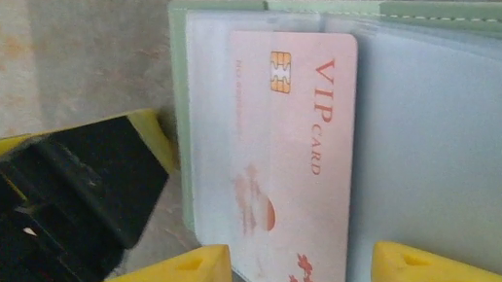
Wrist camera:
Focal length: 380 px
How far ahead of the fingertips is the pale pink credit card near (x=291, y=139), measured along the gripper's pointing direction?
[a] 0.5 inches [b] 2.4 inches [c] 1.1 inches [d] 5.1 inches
[c] 1.1 inches
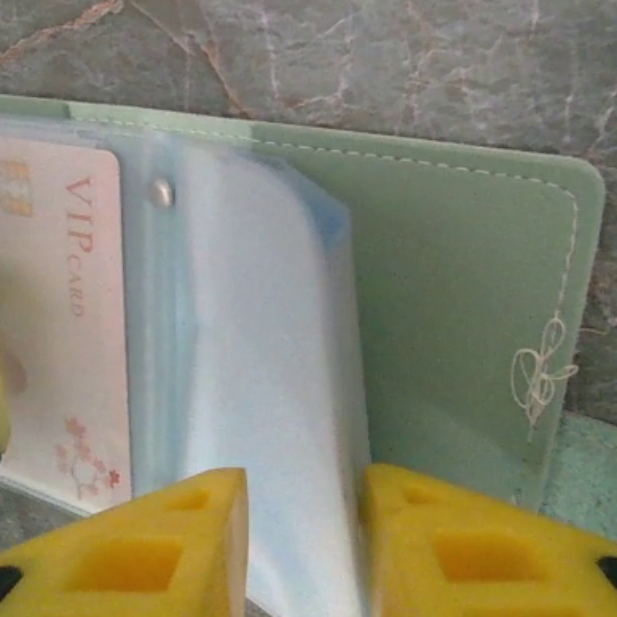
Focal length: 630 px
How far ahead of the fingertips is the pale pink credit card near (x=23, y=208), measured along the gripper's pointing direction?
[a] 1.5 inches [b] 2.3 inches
[b] 2.3 inches
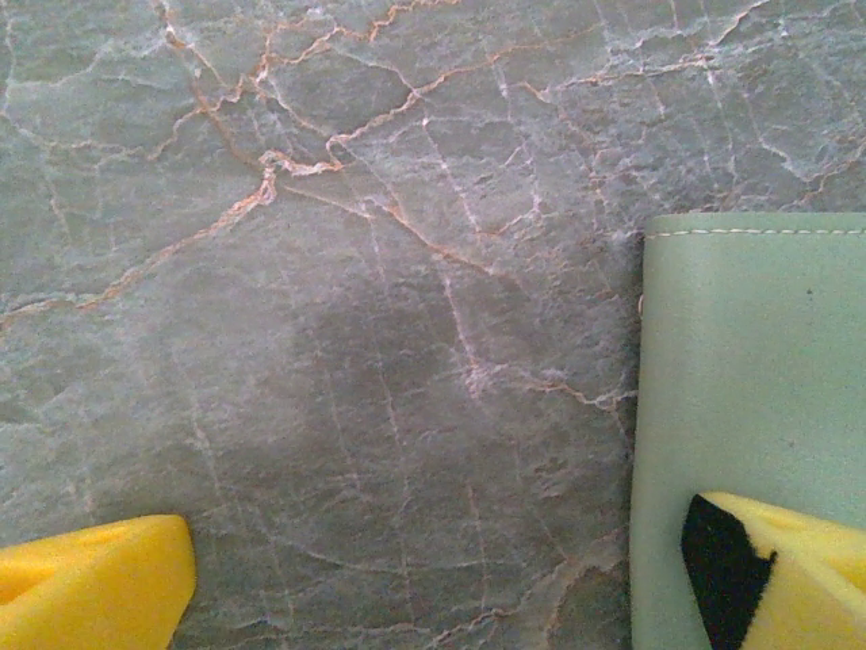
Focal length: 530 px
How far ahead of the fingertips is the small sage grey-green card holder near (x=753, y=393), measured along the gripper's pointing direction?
0.3 inches
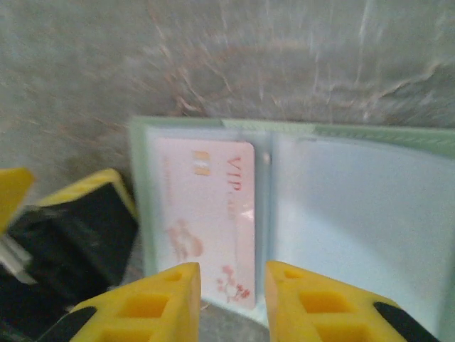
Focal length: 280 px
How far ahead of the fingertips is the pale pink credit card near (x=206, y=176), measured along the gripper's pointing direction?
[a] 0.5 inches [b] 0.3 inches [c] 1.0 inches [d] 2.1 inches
[d] 2.1 inches
